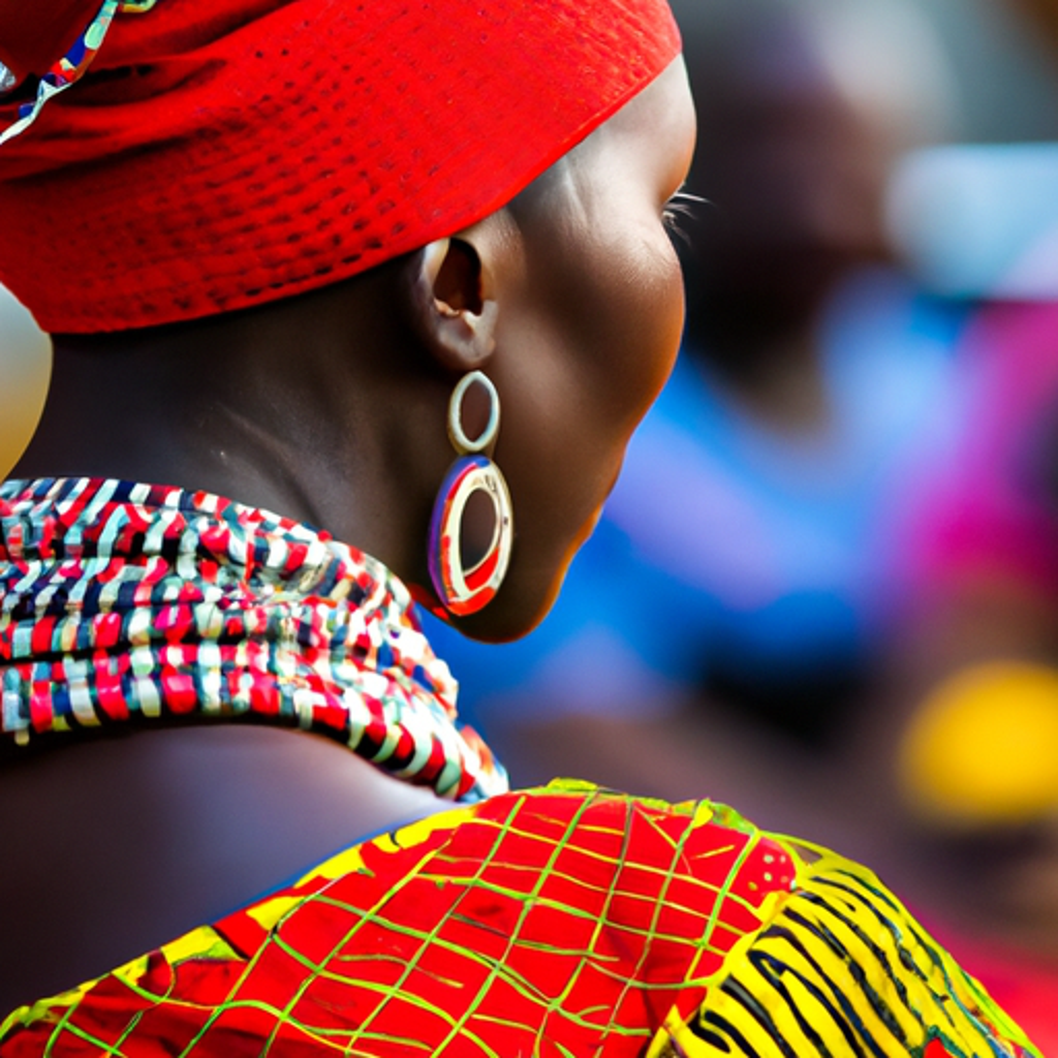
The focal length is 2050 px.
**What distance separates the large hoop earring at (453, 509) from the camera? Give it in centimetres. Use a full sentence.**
From the viewpoint of this photo, the large hoop earring at (453, 509) is 76.6 centimetres away.

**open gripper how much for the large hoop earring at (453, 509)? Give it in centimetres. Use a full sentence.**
A grasp on the large hoop earring at (453, 509) requires a jaw opening of about 3.0 centimetres.

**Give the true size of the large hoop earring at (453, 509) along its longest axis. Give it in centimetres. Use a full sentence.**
Judging from the image, the large hoop earring at (453, 509) is about 9.3 centimetres long.

